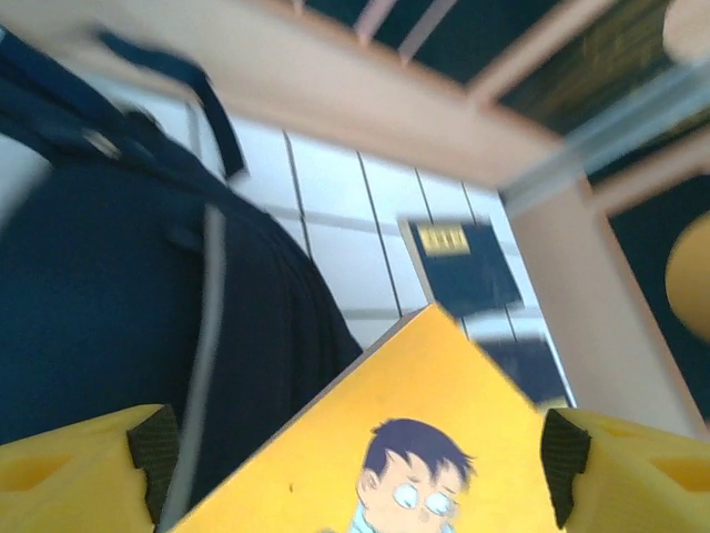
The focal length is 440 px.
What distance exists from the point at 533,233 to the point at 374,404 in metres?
0.657

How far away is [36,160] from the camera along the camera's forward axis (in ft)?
0.800

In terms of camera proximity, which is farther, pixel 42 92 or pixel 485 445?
pixel 42 92

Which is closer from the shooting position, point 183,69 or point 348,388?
point 348,388

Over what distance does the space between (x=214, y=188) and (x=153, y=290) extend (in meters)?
0.102

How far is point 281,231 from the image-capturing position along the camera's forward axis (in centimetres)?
33.6

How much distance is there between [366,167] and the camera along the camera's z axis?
1.720ft

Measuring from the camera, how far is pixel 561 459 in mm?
86

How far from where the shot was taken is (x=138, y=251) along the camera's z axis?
0.247 m

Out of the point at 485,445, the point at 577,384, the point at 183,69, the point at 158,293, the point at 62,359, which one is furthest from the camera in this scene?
the point at 577,384

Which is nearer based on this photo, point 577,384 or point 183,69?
point 183,69

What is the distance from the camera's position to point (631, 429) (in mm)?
80

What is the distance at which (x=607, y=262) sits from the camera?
0.651 metres

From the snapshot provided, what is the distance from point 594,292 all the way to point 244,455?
1.998 ft

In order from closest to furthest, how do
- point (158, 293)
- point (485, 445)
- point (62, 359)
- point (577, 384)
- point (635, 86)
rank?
point (485, 445)
point (62, 359)
point (158, 293)
point (635, 86)
point (577, 384)

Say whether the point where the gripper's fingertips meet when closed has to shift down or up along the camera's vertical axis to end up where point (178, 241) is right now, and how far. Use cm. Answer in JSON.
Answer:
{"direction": "up", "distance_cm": 5.1}

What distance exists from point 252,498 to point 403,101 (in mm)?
444

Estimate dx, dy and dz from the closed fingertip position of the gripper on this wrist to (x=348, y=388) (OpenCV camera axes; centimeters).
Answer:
(-0.3, 1.1, 7.2)

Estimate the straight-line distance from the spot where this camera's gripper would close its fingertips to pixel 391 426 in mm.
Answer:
75

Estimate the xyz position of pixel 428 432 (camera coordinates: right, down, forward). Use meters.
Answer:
(0.028, 0.061, 0.164)

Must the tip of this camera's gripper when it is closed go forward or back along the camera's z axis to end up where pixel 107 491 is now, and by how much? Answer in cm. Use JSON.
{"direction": "back", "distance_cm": 2.5}

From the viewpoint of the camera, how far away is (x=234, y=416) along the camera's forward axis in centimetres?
22.9

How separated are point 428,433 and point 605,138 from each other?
645 mm

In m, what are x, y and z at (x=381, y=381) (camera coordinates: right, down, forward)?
(0.011, 0.043, 0.168)

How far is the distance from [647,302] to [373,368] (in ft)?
1.966

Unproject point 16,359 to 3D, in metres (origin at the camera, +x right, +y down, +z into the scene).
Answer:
(-0.149, 0.040, 0.192)

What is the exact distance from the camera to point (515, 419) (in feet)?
0.551
